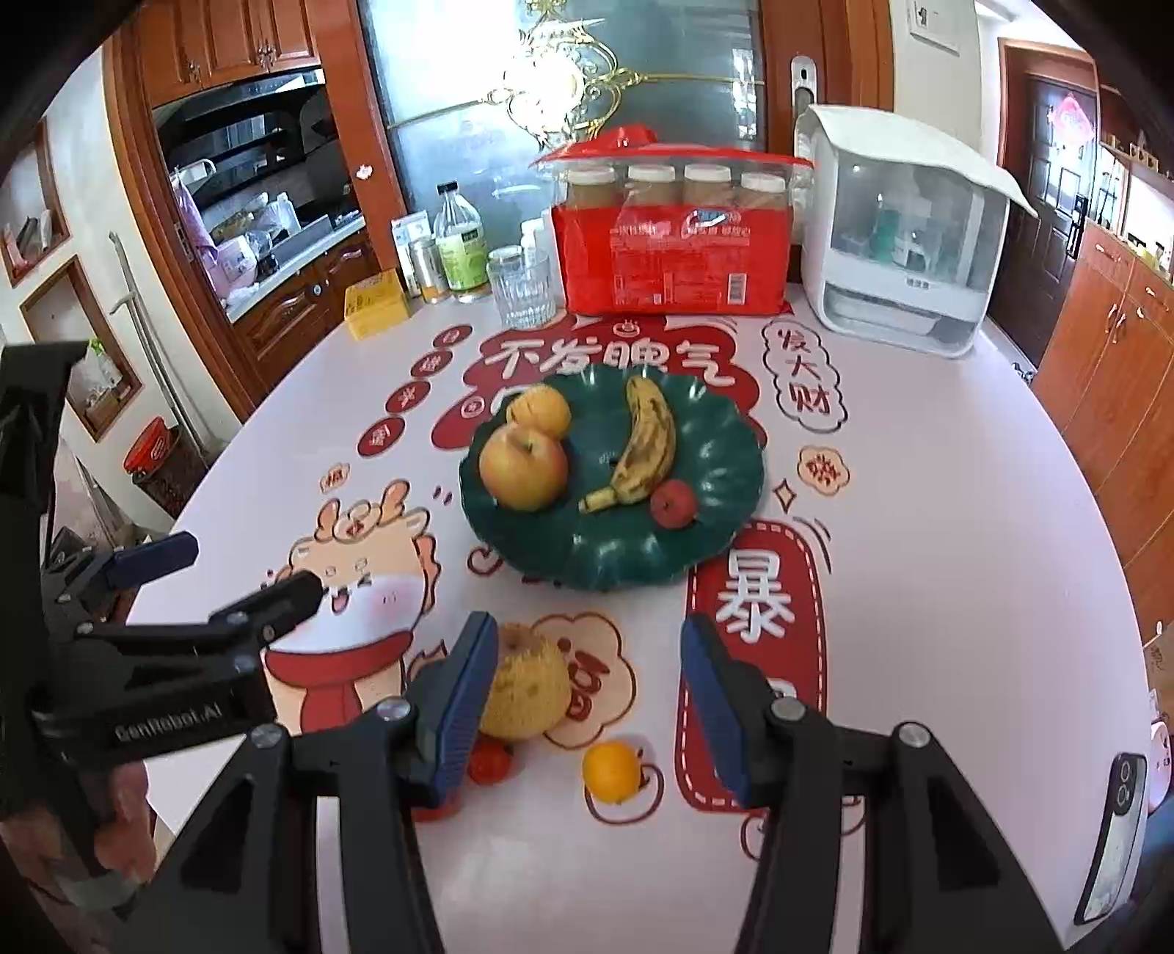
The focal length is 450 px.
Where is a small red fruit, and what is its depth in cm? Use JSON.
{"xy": [673, 503], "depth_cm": 30.4}
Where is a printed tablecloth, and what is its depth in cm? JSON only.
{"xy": [918, 513], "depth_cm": 30.4}
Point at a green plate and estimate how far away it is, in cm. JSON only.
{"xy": [610, 551], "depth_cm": 31.1}
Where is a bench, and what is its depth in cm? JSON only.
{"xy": [954, 513], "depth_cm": 29.8}
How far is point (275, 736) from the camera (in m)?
0.063
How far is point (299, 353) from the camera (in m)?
1.303
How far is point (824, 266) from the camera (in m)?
0.414
